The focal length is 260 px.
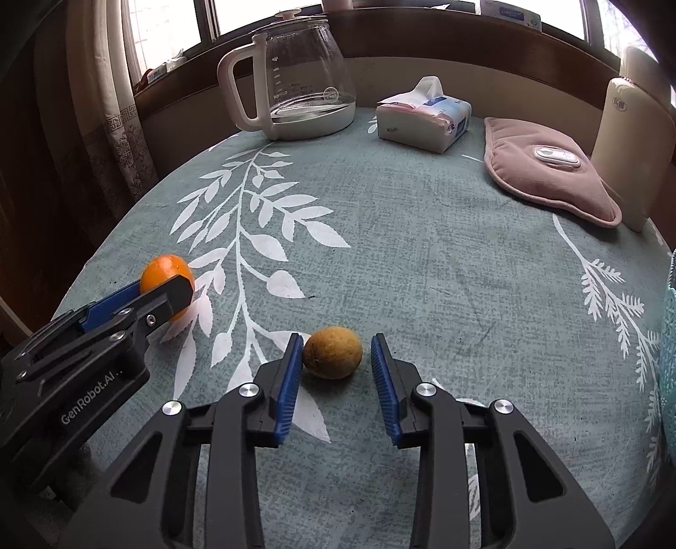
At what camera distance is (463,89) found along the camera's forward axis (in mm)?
350

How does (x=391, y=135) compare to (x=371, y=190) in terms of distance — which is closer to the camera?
(x=371, y=190)

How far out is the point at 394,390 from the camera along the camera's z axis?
7.9cm

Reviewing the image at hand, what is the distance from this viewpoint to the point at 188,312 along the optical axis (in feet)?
0.506

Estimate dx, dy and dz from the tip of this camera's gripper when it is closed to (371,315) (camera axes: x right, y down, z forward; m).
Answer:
(0.018, -0.016, 0.010)

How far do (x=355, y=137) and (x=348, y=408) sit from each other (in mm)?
311

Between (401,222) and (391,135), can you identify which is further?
(391,135)

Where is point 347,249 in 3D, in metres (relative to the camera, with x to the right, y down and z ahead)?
(0.008, -0.018, 0.173)

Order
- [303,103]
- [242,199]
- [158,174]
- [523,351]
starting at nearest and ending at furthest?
[523,351] < [242,199] < [303,103] < [158,174]

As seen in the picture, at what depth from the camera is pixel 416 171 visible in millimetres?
221

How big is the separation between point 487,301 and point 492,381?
0.162 feet

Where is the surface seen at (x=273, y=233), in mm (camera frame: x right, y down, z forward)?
(-47, -33, 194)

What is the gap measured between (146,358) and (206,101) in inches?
27.60

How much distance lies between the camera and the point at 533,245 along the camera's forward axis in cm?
15.2

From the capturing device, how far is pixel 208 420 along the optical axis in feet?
0.218

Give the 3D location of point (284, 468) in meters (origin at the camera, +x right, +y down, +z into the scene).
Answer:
(-0.023, 0.086, 0.092)

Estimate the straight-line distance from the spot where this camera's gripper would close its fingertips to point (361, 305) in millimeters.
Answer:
29

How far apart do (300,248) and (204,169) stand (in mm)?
224

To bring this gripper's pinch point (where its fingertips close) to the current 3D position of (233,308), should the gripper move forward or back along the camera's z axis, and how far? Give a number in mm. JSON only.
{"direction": "forward", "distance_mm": 24}

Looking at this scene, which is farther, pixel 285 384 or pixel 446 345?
pixel 446 345

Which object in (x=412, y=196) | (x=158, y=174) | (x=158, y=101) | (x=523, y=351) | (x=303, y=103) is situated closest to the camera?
(x=523, y=351)

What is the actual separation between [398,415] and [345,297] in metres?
0.086

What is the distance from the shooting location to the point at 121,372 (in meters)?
0.061

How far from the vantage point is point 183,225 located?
0.717 ft

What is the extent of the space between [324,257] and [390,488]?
0.458 ft

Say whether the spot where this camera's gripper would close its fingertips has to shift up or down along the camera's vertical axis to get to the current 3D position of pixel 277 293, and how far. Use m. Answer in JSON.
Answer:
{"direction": "up", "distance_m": 0.027}

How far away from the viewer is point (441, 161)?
23.8cm
